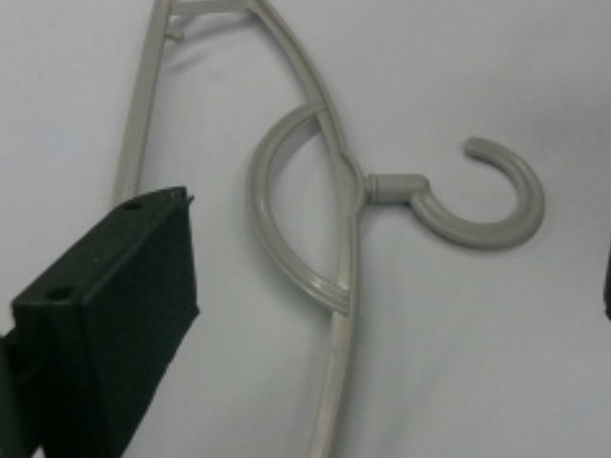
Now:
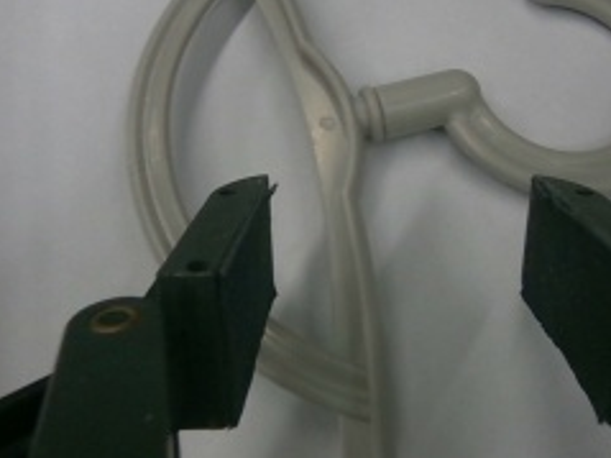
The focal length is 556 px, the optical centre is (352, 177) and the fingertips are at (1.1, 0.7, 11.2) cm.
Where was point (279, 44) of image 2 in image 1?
[330, 149]
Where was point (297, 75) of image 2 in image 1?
[337, 164]
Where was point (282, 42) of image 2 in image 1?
[332, 148]
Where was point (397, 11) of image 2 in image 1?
[395, 146]
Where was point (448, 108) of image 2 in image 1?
[412, 191]
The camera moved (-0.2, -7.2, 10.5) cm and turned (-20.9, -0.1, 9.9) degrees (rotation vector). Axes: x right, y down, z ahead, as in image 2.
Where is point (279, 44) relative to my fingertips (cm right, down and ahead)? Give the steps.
Same point in image 1: (330, 149)
Lens distortion: small
Corrected for the turn = (330, 149) rotated by (20.9, 0.1, -9.9) degrees = (305, -62)
Shift in y = -62 − 44 = -106 px
Pixels from centre = -62 − 177 = -239 px
Depth = (focal length × move down − pixels from centre × move ahead) ÷ shift = (556 × (-7.2) − (-239) × 10.5) ÷ (-106) = (-4003.2 − (-2509.5)) ÷ (-106) = -1493.7 ÷ (-106) = 14.1 cm
Right of the camera = (x − centre x) × depth ÷ focal length = (279 − 352) × 14.1 ÷ 556 = -1.9 cm
Down from the camera = (y − centre y) × depth ÷ focal length = (44 − 177) × 14.1 ÷ 556 = -3.4 cm
From the fingertips = (right, down, depth) − fingertips = (-1.9, -3.4, 14.1) − (1.1, 0.7, 11.2) = (-3.0, -4.1, 2.9) cm
Between the fingers? no
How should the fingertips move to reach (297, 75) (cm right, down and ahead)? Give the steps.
Same point in image 1: (337, 164)
Lens distortion: small
Corrected for the turn = (337, 164) rotated by (20.9, 0.1, -9.9) degrees = (316, -46)
Shift in y = -46 − 75 = -121 px
Pixels from centre = -46 − 177 = -223 px
Depth = (focal length × move down − pixels from centre × move ahead) ÷ shift = (556 × (-7.2) − (-223) × 10.5) ÷ (-121) = (-4003.2 − (-2341.5)) ÷ (-121) = -1661.7 ÷ (-121) = 13.7 cm
Right of the camera = (x − centre x) × depth ÷ focal length = (297 − 352) × 13.7 ÷ 556 = -1.4 cm
Down from the camera = (y − centre y) × depth ÷ focal length = (75 − 177) × 13.7 ÷ 556 = -2.5 cm
From the fingertips = (right, down, depth) − fingertips = (-1.4, -2.5, 13.7) − (1.1, 0.7, 11.2) = (-2.5, -3.2, 2.5) cm
Between the fingers? no
